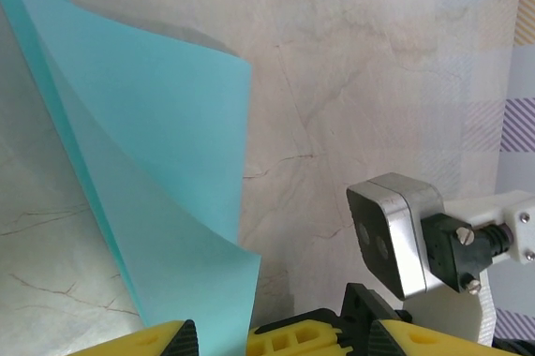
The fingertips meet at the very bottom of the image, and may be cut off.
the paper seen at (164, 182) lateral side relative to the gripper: Left.
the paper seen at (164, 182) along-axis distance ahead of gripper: 2.0in.
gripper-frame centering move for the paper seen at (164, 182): 1.6in left; 0.9in up.
